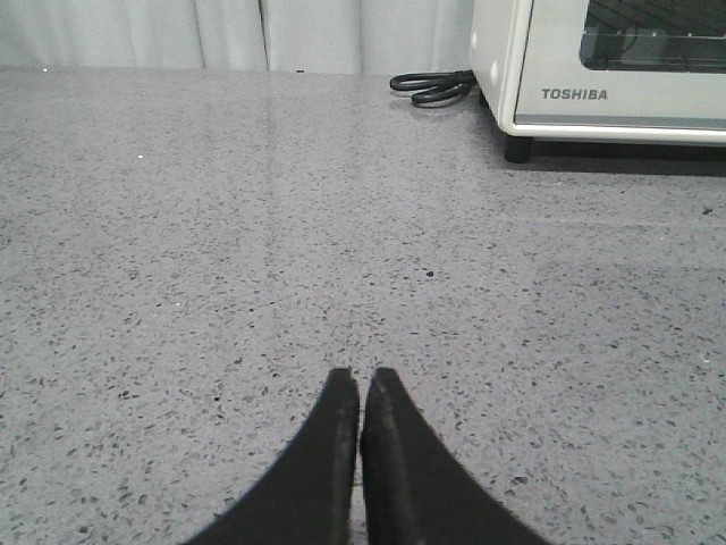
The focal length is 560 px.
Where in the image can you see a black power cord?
(437, 86)

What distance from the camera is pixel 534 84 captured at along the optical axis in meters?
0.358

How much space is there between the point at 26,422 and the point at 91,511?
0.159 ft

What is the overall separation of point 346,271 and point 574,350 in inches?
4.28

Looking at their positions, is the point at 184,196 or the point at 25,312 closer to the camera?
the point at 25,312

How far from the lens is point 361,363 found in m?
0.217

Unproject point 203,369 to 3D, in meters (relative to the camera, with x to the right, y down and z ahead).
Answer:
(-0.061, 0.046, 0.214)

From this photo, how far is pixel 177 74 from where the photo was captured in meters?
0.617

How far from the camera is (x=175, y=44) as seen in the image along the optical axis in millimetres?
630

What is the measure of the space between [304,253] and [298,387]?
0.096 m

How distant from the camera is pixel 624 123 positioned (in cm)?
35.0

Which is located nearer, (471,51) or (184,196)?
(184,196)

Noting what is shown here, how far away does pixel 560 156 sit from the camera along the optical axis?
1.333ft

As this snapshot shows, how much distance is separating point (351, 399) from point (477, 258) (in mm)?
200

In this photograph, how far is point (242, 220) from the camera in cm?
32.0

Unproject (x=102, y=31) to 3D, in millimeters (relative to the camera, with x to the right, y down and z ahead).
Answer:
(-292, -244, 631)

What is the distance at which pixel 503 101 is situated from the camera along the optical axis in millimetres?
368

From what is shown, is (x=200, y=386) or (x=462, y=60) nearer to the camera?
(x=200, y=386)
